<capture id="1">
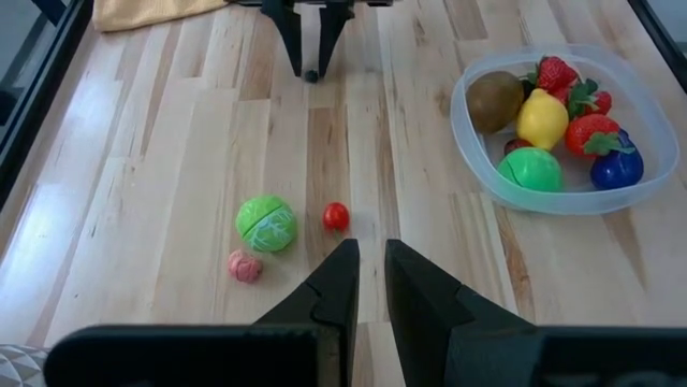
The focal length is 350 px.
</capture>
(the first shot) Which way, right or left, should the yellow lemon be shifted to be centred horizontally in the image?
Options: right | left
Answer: left
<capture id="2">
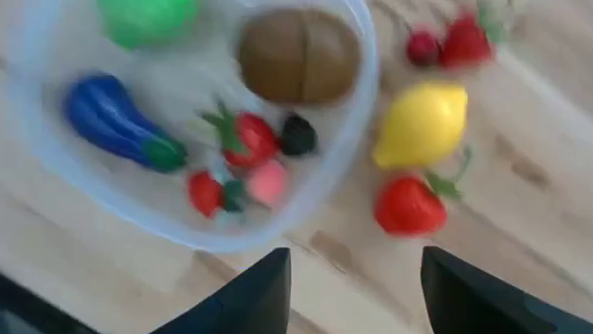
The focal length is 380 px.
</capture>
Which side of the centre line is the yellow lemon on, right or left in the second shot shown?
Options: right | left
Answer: right
